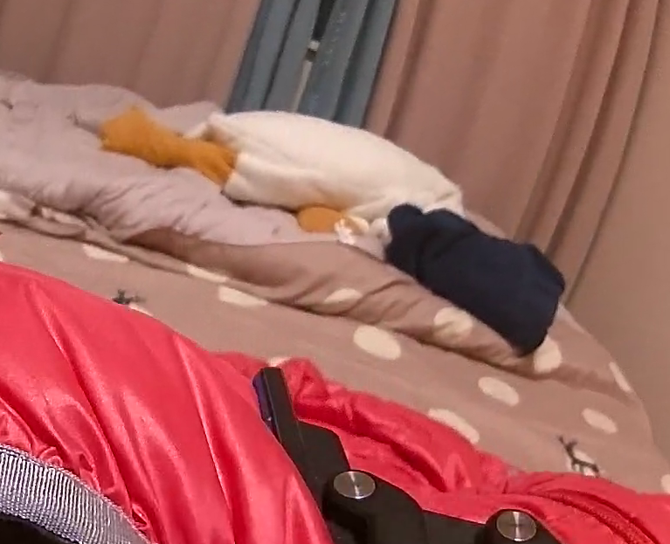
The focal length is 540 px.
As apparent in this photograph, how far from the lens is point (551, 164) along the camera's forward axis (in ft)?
5.335

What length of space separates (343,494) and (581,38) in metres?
1.778

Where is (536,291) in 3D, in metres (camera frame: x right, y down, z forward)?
(0.337, 0.034, 0.855)

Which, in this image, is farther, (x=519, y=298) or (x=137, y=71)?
(x=137, y=71)

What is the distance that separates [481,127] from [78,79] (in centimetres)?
122.6

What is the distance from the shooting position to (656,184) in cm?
145.0

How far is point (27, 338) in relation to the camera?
0.228ft

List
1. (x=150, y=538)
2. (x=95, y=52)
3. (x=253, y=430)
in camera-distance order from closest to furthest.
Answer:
(x=150, y=538), (x=253, y=430), (x=95, y=52)

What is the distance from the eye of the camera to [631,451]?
0.694m

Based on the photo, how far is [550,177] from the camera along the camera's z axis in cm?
164.1

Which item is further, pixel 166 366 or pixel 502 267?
pixel 502 267

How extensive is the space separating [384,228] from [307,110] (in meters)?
0.712

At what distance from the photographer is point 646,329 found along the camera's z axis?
4.423 feet

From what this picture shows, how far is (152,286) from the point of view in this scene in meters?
0.641

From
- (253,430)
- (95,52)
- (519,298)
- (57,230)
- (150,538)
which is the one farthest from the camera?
(95,52)

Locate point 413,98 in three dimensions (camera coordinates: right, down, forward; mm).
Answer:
(241, -491, 1499)

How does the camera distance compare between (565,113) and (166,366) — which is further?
(565,113)

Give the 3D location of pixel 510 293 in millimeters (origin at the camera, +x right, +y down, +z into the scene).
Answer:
(281, 36, 829)

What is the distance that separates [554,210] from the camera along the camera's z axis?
5.415ft

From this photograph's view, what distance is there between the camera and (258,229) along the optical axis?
76.0cm

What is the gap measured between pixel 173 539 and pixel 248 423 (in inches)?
0.95

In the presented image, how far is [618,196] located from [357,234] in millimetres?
1222

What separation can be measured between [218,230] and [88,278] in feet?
0.668
